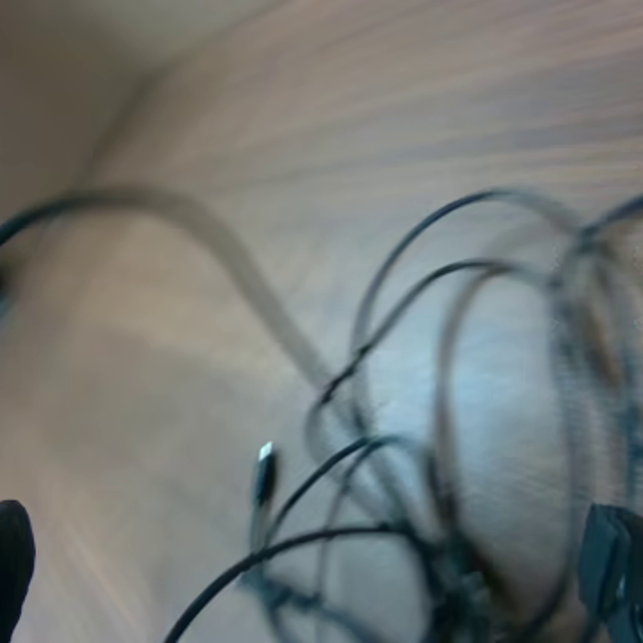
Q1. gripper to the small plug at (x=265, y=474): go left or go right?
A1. For alignment with the small plug at (x=265, y=474), the direction of travel is left.

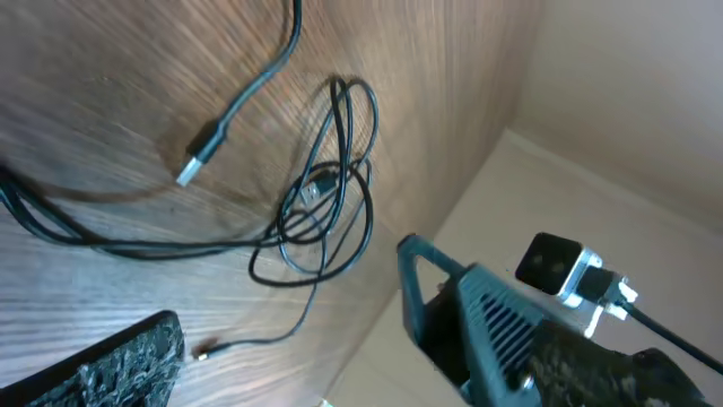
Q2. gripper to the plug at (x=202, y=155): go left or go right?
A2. For alignment with the plug at (x=202, y=155), the direction of travel is left.

